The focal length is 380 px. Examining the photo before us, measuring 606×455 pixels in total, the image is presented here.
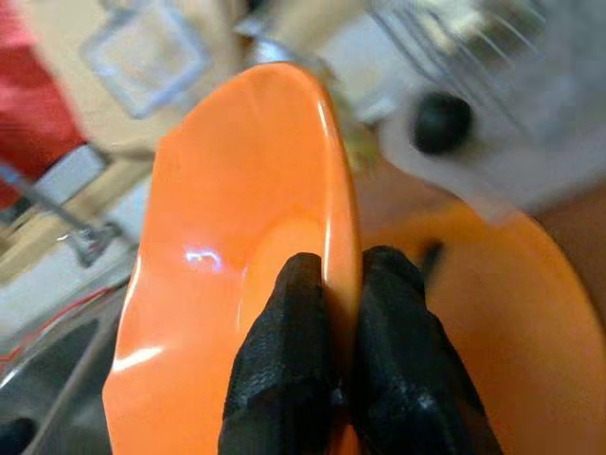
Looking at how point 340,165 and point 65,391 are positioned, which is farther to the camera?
point 65,391

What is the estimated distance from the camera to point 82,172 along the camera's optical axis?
651 millimetres

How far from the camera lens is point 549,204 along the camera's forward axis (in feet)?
0.705

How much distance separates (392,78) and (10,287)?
2.758 ft

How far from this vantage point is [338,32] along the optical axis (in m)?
0.461

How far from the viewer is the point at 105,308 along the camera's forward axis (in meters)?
0.627

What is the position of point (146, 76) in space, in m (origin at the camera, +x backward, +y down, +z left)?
(-0.476, -0.184, 0.195)

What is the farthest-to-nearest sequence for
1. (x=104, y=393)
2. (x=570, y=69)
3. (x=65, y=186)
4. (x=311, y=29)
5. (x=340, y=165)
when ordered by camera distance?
(x=65, y=186)
(x=311, y=29)
(x=570, y=69)
(x=104, y=393)
(x=340, y=165)

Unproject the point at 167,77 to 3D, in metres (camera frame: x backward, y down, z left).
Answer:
(-0.474, -0.183, 0.168)

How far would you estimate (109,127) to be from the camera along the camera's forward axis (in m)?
0.560

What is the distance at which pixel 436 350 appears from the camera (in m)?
0.061

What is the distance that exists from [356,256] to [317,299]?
0.039ft

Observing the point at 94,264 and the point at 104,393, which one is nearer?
the point at 104,393

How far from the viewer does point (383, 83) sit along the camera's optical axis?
47.4cm

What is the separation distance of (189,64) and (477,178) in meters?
0.370

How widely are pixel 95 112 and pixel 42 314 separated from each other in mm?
497

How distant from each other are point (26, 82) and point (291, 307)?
68.5cm

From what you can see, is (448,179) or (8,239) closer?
(448,179)

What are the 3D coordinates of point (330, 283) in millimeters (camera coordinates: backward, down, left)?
(-76, 12, -6)

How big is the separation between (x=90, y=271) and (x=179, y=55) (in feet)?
1.536

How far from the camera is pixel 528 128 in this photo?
245 millimetres

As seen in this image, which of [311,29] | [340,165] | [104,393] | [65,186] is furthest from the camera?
[65,186]

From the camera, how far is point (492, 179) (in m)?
0.245
